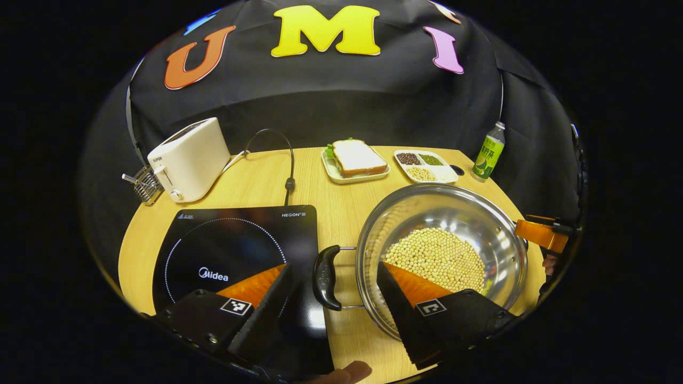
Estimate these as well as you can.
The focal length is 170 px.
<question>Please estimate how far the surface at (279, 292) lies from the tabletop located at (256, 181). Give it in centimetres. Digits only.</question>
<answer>30.9</answer>
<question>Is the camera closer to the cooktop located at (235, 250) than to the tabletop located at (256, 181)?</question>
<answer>Yes.</answer>
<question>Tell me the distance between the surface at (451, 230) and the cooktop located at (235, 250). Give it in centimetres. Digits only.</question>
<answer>30.8</answer>
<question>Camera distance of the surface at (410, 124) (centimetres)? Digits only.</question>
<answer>51.3</answer>
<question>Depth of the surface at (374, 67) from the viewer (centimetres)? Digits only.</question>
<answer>37.6</answer>
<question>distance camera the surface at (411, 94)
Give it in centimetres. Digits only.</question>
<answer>43.4</answer>
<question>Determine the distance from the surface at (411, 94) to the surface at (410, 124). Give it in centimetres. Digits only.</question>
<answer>12.5</answer>
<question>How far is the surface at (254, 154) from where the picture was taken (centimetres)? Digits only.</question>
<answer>46.2</answer>
